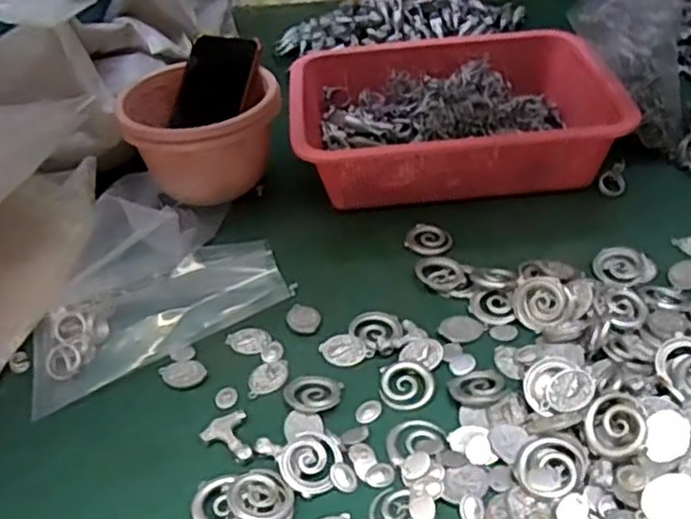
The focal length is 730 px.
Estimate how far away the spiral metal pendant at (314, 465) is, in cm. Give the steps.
Opposite edges: (276, 460), (343, 460)
True span ≈ 4.2 cm
Span in pixels = 343 − 276 = 67 px
Depth = focal length × true span ÷ span in pixels = 730 × 4.2 ÷ 67 = 45.8 cm
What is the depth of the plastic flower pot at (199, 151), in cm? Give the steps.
Opposite edges: (116, 109), (281, 109)
True span ≈ 15.6 cm
Span in pixels = 281 − 116 = 165 px
Depth = focal length × true span ÷ span in pixels = 730 × 15.6 ÷ 165 = 69.0 cm
